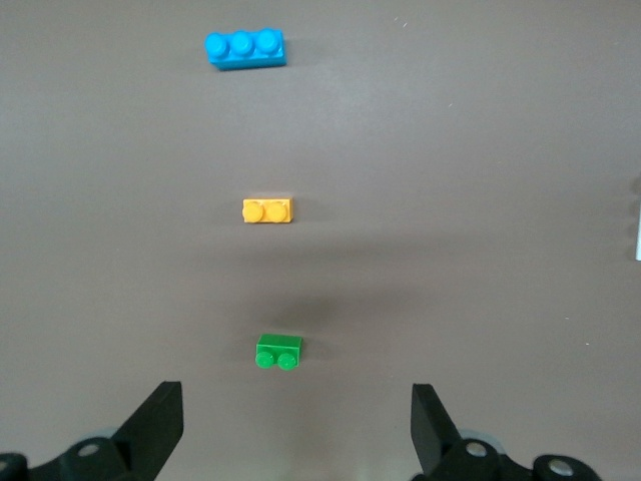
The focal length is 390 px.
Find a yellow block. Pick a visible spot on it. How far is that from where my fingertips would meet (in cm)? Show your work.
Where the fingertips would meet: at (299, 391), depth ≈ 16.4 cm
Yellow block: at (258, 210), depth ≈ 51.3 cm
Ahead = object depth − fingertip depth = 51.3 − 16.4 = 34.9 cm
Right of the fingertips ≈ -7.5 cm
Down from the fingertips ≈ -10.7 cm
Distance = √(ahead² + right² + down²) = √(34.9² + (-7.5)² + (-10.7)²) = 37.3 cm
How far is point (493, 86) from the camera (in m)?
0.515
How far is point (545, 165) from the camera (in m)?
0.535
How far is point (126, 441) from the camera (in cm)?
11.4
